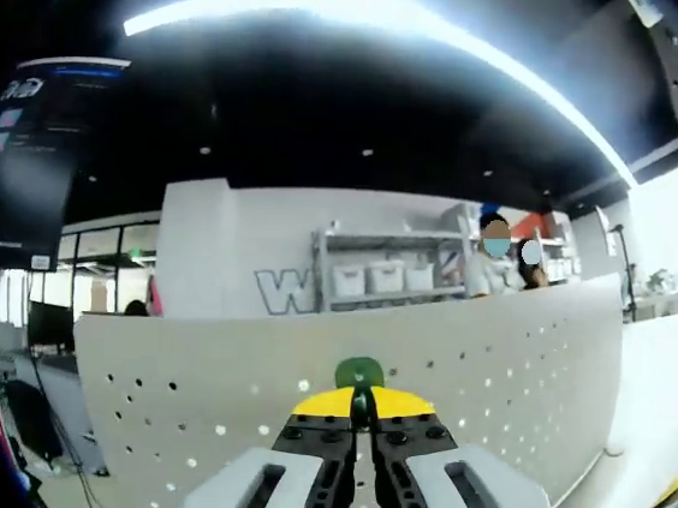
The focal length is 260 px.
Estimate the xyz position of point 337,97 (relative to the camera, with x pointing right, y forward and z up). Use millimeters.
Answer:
(-37, 1792, 1264)

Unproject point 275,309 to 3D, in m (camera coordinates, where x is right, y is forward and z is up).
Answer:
(-0.636, 2.462, -0.544)

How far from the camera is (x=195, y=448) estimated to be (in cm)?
9.9

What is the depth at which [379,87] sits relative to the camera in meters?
1.705

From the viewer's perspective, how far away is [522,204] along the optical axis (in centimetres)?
328.4

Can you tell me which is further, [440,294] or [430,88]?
[440,294]

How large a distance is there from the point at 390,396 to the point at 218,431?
0.100 m

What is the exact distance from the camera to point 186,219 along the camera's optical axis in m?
2.330

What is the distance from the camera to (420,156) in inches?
96.23

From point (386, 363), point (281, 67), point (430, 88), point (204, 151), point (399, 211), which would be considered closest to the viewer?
point (386, 363)

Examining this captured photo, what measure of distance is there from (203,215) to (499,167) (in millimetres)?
3411

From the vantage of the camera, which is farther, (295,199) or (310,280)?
(295,199)

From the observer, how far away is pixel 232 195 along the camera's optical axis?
2.666 m

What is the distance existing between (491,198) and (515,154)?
908mm

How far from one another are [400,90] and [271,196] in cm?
173.1

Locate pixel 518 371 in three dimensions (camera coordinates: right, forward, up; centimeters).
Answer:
(14.4, 15.3, -9.4)

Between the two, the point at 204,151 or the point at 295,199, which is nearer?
the point at 204,151

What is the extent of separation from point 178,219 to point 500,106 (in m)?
3.388

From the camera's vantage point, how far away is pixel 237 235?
8.379 feet

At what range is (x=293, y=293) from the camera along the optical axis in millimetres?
2531

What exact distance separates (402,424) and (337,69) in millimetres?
2054

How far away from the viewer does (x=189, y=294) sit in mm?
2151

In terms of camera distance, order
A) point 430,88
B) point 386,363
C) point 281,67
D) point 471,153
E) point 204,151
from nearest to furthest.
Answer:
point 386,363 < point 281,67 < point 430,88 < point 204,151 < point 471,153
